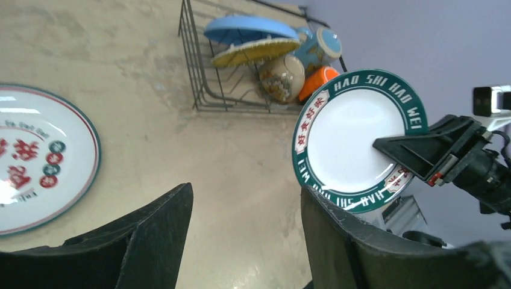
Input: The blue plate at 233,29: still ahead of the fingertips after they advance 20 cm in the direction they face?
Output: Yes
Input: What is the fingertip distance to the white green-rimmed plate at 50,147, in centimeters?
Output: Measured at the fingertips, my distance to the white green-rimmed plate at 50,147 is 35 cm.
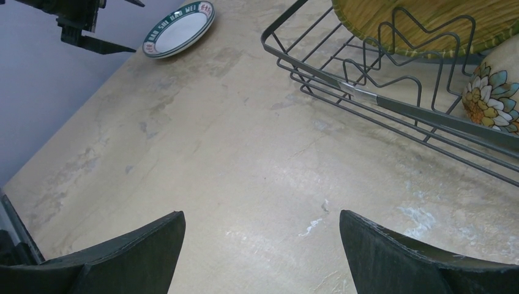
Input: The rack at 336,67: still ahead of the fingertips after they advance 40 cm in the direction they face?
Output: No
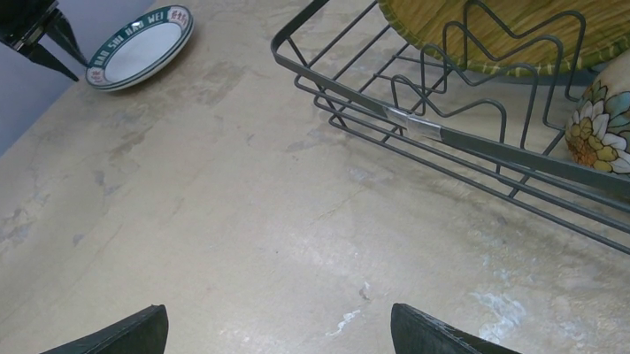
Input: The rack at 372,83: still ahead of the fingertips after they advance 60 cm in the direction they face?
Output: No
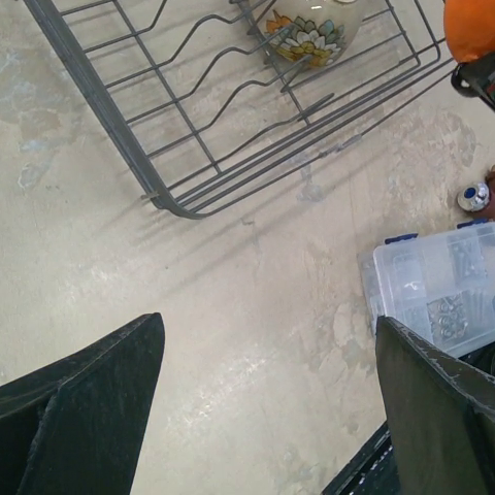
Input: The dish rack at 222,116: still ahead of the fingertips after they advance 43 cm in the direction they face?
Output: No
